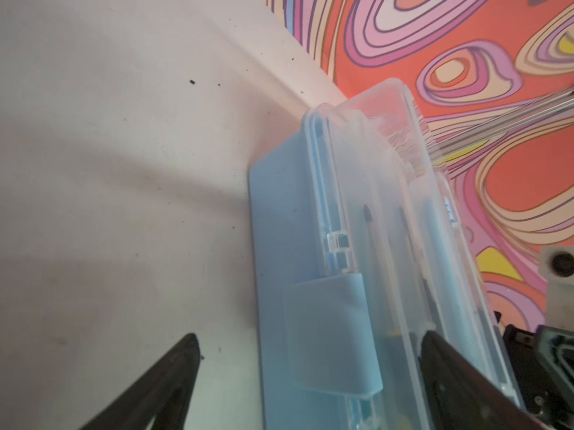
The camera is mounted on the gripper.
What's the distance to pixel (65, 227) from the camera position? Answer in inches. 4.4
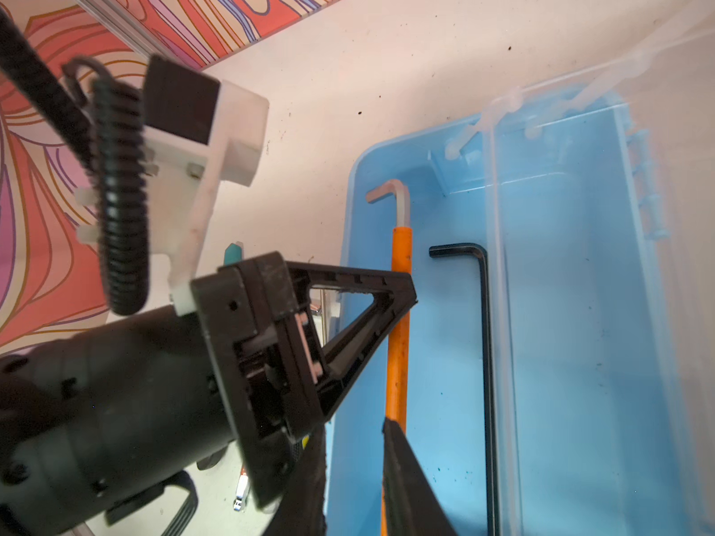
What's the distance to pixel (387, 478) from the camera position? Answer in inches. 3.3
